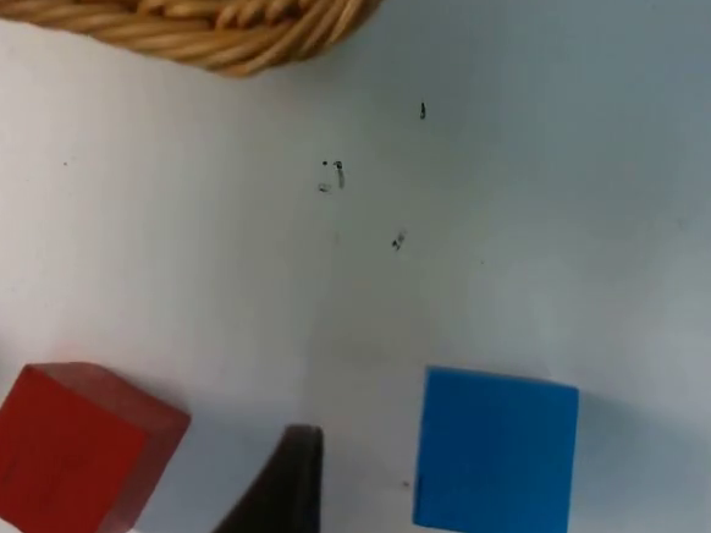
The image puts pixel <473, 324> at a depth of 11.4 in.
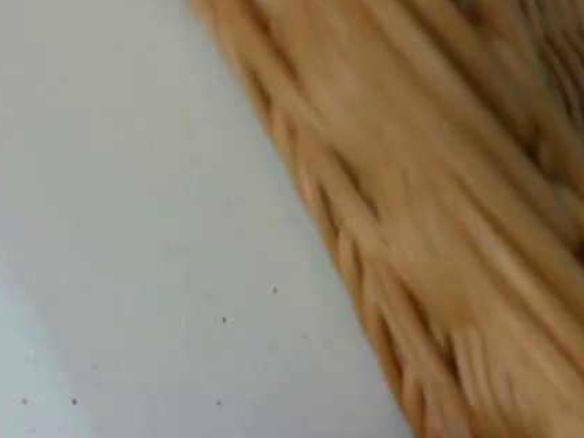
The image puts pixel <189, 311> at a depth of 5.8 in.
